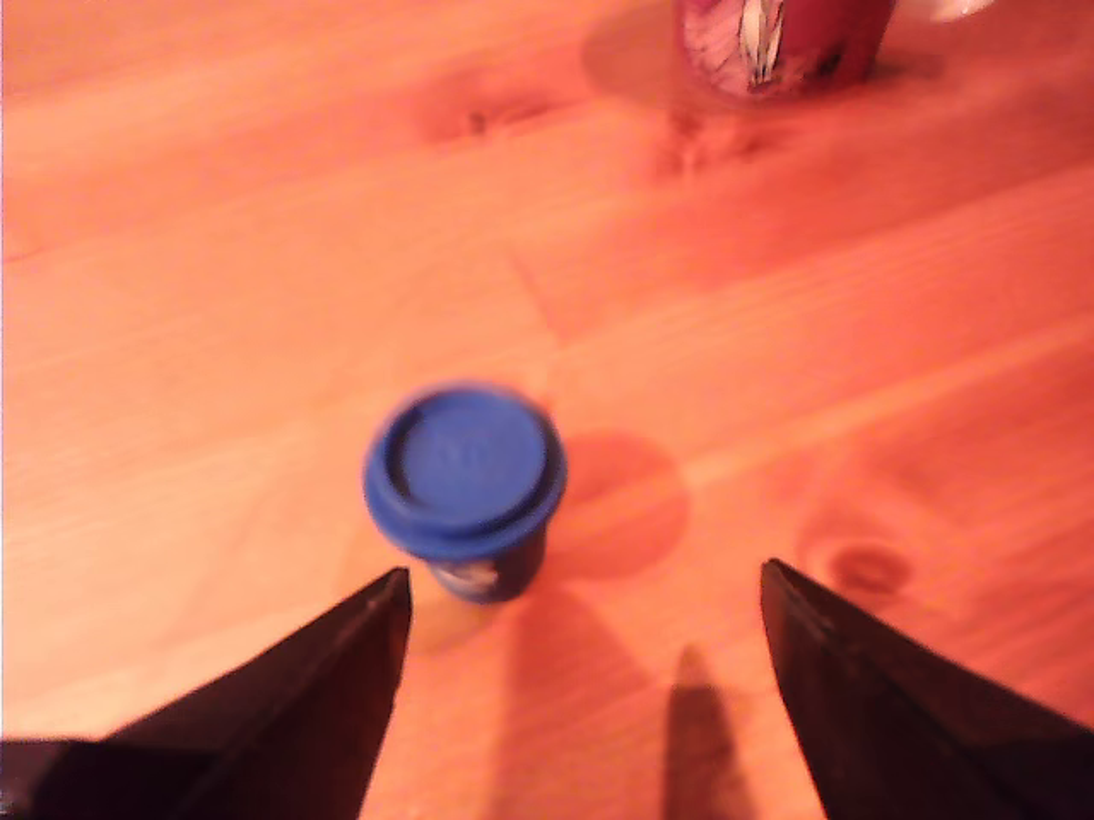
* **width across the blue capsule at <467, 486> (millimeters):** 35
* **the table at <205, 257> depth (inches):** 9.0
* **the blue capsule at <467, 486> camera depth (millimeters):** 131
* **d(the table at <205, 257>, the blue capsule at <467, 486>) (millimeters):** 143
